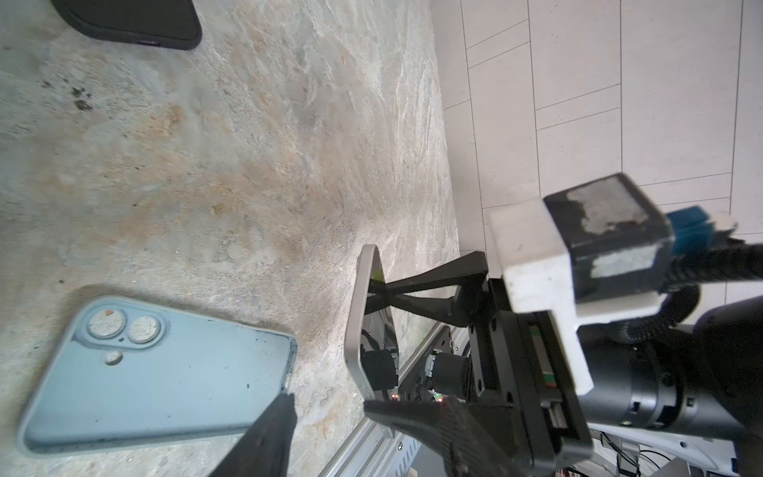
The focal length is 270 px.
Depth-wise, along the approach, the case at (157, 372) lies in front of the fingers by 0.060 metres.
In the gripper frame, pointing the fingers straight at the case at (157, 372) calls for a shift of 0.132 metres to the left and 0.050 metres down.
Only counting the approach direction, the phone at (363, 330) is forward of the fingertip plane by 0.046 metres.
